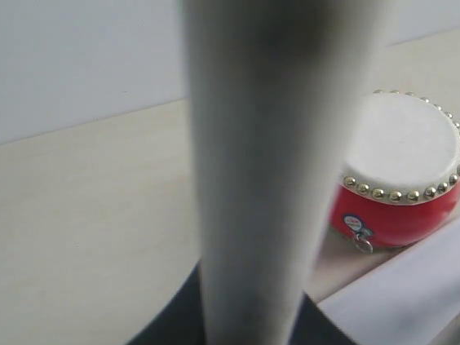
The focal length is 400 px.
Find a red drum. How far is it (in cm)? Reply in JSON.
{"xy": [404, 169], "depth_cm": 34.2}
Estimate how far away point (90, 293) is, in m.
0.423
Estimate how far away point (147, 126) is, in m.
0.562
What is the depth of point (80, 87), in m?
0.521
